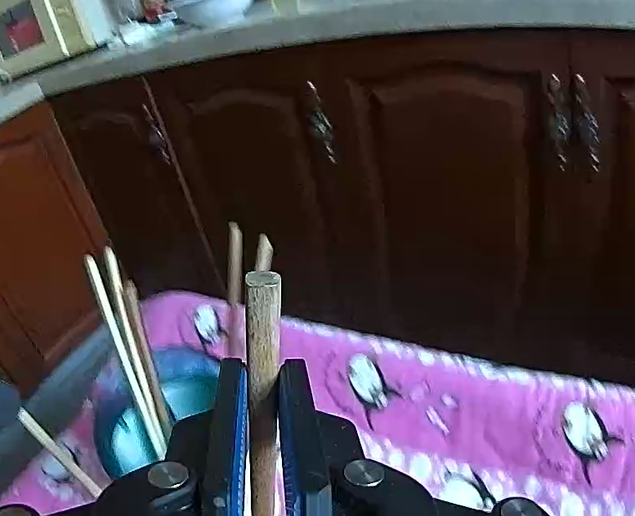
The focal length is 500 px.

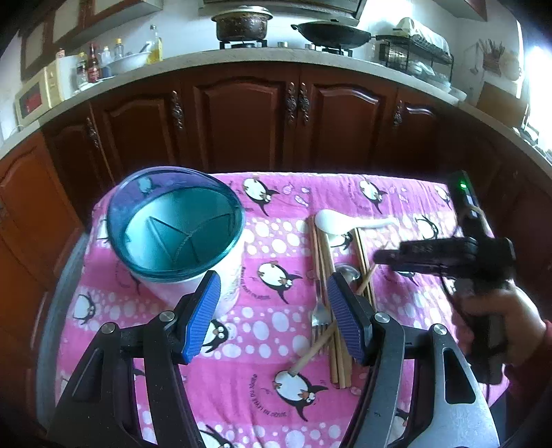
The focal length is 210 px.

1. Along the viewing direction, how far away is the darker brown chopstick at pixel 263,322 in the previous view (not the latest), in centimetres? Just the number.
11.0
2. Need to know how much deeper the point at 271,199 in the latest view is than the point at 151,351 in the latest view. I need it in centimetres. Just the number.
27.0
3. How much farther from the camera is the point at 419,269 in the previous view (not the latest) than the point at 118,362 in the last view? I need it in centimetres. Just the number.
90.6
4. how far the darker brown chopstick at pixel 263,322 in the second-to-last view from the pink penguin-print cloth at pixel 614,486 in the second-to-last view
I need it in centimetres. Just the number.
35.1
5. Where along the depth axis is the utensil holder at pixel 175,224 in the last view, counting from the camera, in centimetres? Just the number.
21.1
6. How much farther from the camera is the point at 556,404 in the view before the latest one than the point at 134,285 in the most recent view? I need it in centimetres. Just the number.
12.0
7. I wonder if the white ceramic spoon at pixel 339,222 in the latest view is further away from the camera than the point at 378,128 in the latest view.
nope
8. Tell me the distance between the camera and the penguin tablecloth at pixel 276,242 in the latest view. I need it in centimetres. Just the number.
30.3
